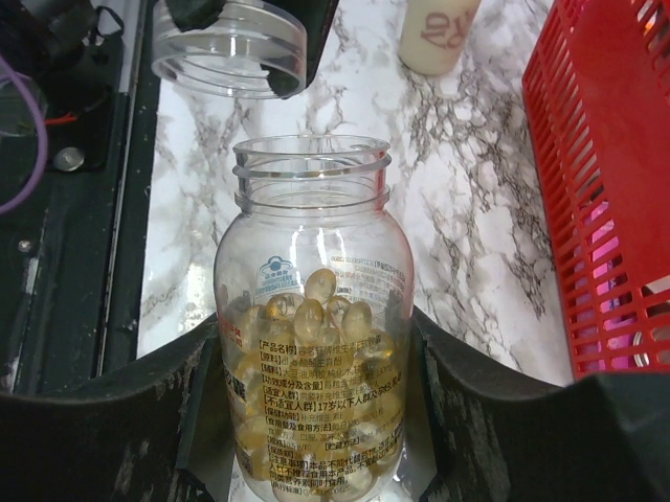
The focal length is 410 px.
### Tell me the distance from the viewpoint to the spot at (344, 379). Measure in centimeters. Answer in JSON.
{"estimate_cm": 9.0}

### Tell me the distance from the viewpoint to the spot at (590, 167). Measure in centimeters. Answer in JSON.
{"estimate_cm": 34.6}

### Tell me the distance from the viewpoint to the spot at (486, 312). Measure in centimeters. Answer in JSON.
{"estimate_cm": 39.6}

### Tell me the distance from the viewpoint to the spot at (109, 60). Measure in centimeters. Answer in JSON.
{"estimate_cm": 49.1}

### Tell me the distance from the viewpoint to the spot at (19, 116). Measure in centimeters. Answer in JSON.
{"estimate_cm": 45.4}

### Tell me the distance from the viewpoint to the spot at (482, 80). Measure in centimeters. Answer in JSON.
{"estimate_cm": 51.9}

